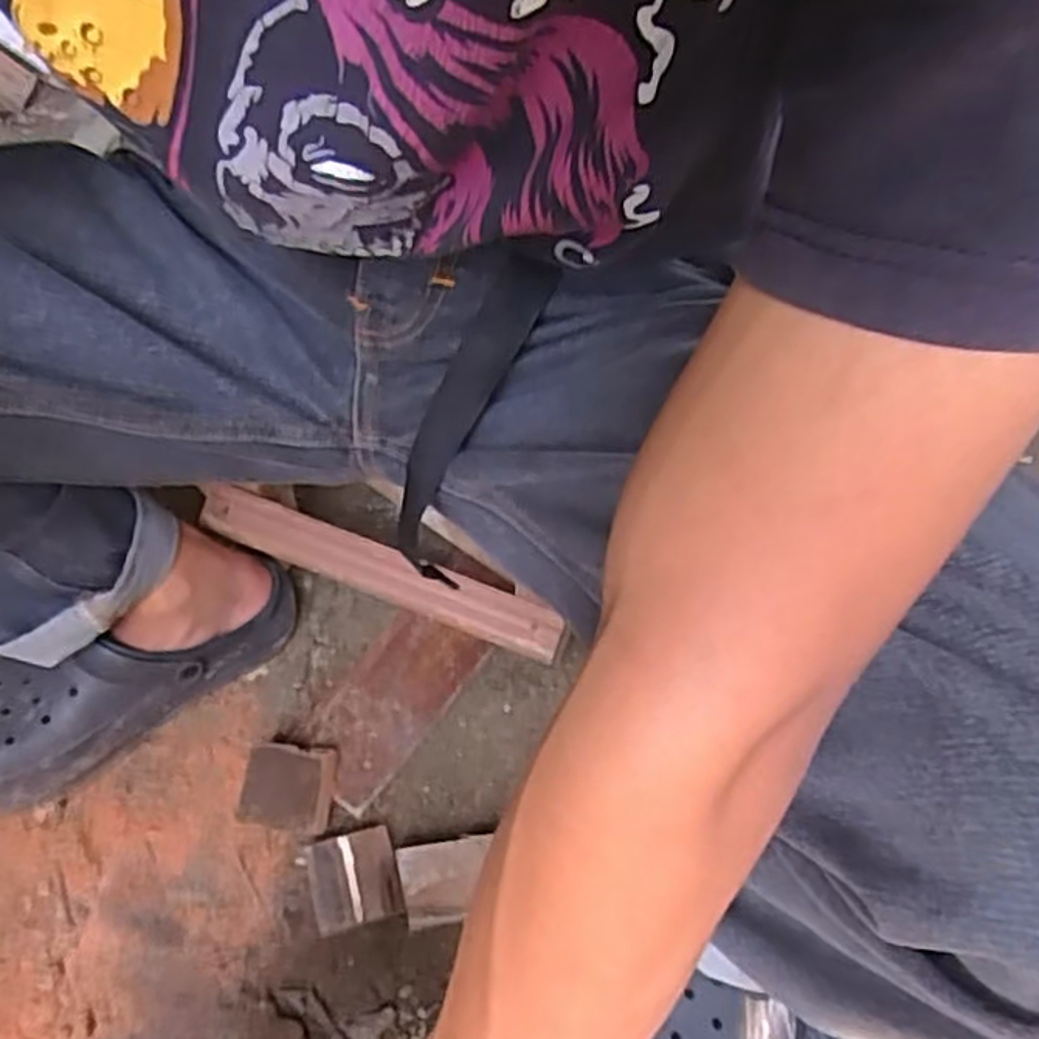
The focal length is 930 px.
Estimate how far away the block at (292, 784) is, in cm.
68.1
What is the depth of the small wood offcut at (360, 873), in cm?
66.3
